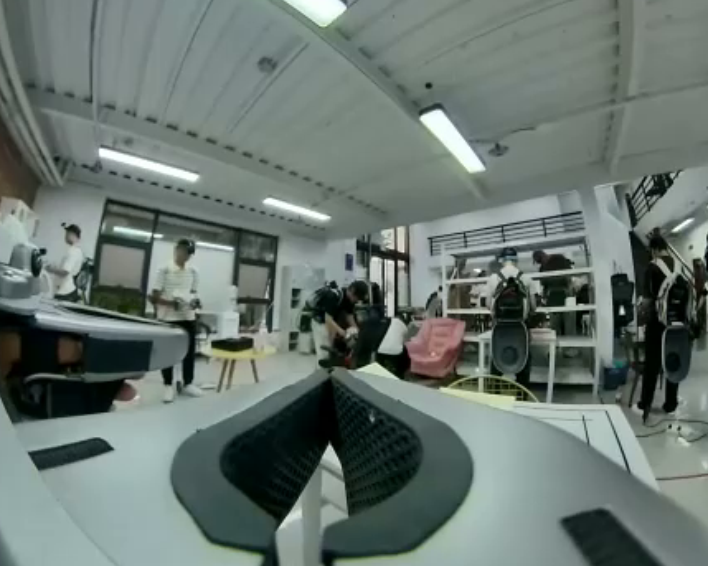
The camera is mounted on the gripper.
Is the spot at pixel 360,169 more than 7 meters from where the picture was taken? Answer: no
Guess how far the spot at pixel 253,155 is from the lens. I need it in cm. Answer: about 261.8 centimeters
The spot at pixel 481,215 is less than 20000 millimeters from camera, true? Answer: yes
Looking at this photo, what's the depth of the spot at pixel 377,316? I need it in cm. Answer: about 244.5 centimeters
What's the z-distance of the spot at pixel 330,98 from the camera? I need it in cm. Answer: about 177.3 centimeters
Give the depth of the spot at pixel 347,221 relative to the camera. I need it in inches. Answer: about 205.8 inches
